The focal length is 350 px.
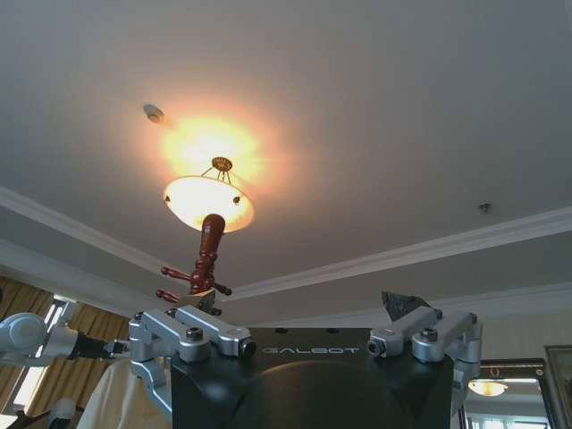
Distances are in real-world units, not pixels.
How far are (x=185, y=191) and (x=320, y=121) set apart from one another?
0.880m

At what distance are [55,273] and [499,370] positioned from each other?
461.9cm

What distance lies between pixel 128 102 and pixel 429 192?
6.619ft

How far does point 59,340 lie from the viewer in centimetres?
77.5

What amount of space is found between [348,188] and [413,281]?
1385 mm

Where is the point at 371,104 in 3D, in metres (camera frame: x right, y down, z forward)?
(0.476, -0.598, 1.858)

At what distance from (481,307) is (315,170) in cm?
228.3

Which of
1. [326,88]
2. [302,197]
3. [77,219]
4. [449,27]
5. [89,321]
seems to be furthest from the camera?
[89,321]

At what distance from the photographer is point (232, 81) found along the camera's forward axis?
184.2 cm

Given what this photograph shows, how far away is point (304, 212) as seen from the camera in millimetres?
2769

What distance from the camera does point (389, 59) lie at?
1.634m

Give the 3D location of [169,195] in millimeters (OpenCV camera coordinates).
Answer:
(-668, -126, 2078)

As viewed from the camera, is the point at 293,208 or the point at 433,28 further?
the point at 293,208

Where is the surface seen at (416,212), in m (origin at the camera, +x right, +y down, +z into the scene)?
(0.996, -0.031, 2.596)

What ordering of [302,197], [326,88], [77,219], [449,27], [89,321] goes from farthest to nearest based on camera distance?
[89,321], [77,219], [302,197], [326,88], [449,27]

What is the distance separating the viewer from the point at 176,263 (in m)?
3.911

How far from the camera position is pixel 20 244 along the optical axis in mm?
3710

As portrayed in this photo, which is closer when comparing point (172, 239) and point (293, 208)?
point (293, 208)

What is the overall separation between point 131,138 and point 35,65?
0.622m

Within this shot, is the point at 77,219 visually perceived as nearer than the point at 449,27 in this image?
No

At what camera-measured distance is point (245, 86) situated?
6.101 ft

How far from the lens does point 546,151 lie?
197.9cm

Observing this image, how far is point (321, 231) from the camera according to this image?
2.971 m
